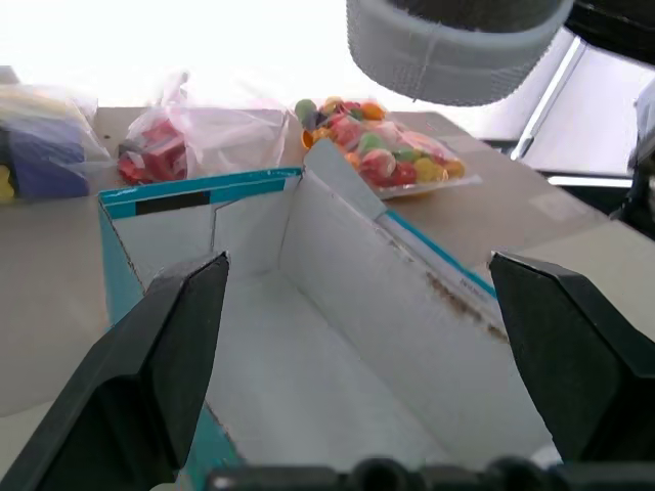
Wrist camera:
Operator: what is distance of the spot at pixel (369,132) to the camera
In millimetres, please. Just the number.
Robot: 471
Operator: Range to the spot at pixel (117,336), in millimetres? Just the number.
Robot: 65
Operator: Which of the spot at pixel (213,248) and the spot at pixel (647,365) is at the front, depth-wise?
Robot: spot at pixel (647,365)
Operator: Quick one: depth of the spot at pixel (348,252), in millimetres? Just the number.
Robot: 268
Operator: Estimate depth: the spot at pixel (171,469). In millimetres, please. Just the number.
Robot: 69
